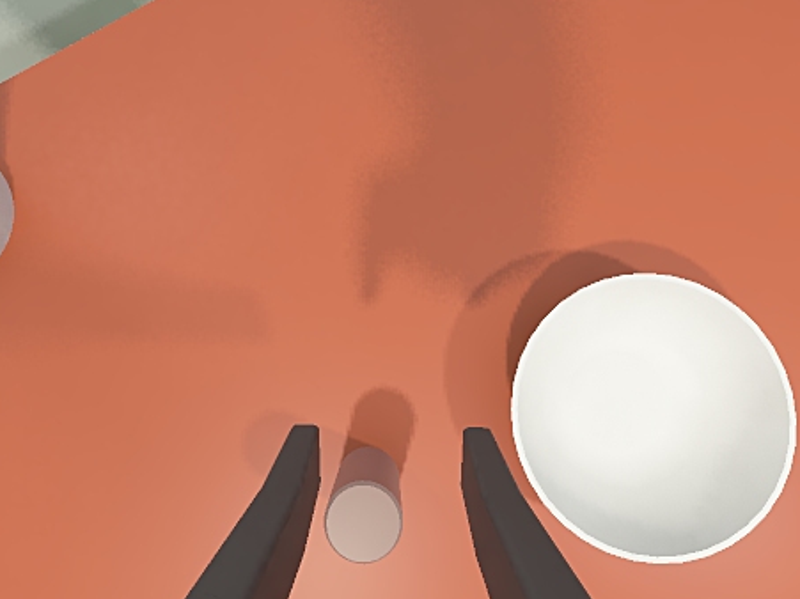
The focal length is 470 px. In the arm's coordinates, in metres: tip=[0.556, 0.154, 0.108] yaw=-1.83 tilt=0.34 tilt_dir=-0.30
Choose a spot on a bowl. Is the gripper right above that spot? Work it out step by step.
Bowl: pixel (653, 419)
Going straight down, the gripper lands at: (388, 400)
Offset right in the image: about 0.150 m
Offset up in the image: about -0.008 m
Image right, in the arm's axes = (cos(yaw), sin(yaw)) = (cos(-1.83), sin(-1.83)) = (-0.256, -0.967)
Image up, in the arm's axes = (-sin(yaw), cos(yaw)) = (0.967, -0.256)
Move = offset right * image right + offset up * image up = 0.150 * (-0.256, -0.967) + (-0.008) * (0.967, -0.256) = (-0.046, -0.143) m
Goal = tip + move = (0.556, 0.154) + (-0.046, -0.143) = (0.510, 0.011) m
Distance to move = sqrt((-0.046)^2 + (-0.143)^2) = 0.150 m
Lined up (within 0.02 m)? 0.150 >= 0.02, so no
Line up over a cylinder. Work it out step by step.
Cylinder: pixel (364, 507)
Going straight down, the gripper lands at: (388, 400)
Offset right in the image: about -0.011 m
Offset up in the image: about -0.036 m
Image right, in the arm's axes = (cos(yaw), sin(yaw)) = (cos(-1.83), sin(-1.83)) = (-0.256, -0.967)
Image up, in the arm's axes = (-sin(yaw), cos(yaw)) = (0.967, -0.256)
Move = offset right * image right + offset up * image up = -0.011 * (-0.256, -0.967) + (-0.036) * (0.967, -0.256) = (-0.032, 0.020) m
Goal = tip + move = (0.556, 0.154) + (-0.032, 0.020) = (0.524, 0.174) m
Distance to move = sqrt((-0.032)^2 + 0.020^2) = 0.038 m
Lined up before the move (within 0.02 m)? 0.038 >= 0.02, so no
